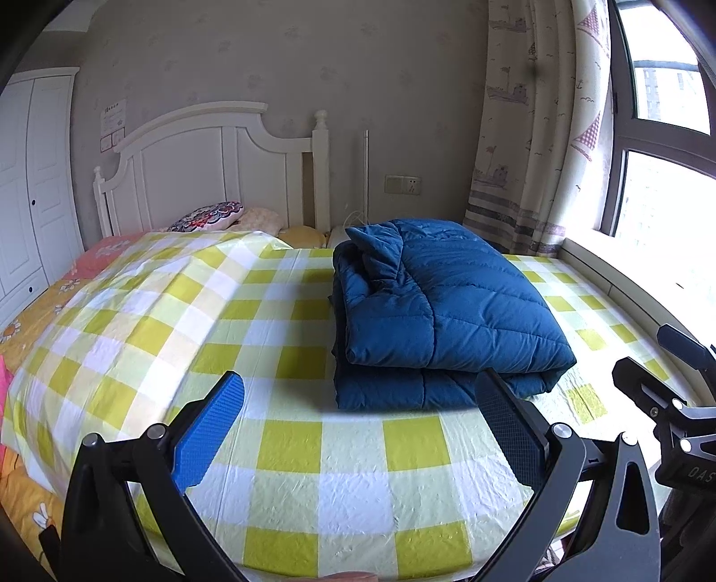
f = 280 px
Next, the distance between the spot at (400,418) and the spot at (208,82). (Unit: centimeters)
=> 157.5
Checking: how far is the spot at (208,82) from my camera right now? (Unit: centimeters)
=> 90.8
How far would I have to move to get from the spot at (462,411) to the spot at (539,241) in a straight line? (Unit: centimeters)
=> 61.5
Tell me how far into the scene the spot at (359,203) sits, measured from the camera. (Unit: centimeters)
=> 125.9
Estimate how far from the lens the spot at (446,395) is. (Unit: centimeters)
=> 23.9
